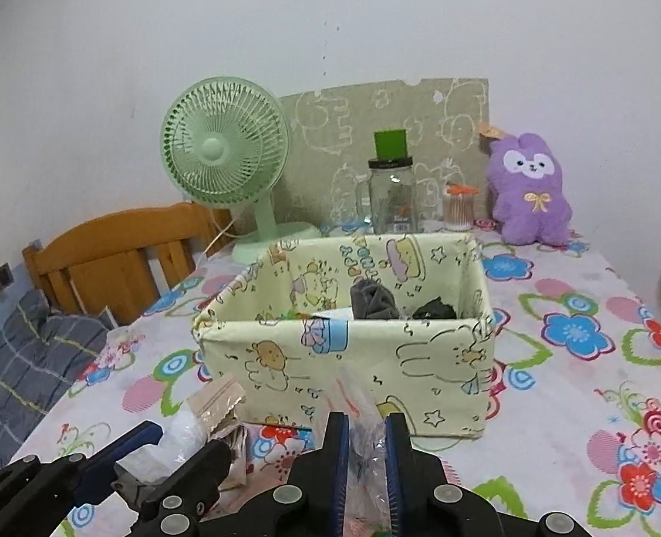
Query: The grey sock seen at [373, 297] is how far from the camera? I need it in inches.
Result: 11.0
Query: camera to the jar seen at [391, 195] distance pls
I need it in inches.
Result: 22.2
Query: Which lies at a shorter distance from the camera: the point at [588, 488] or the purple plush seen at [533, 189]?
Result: point at [588, 488]
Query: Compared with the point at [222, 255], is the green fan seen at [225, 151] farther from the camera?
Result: No
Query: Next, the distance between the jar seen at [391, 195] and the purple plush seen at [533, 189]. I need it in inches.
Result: 9.1
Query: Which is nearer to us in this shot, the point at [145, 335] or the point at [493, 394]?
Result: point at [493, 394]
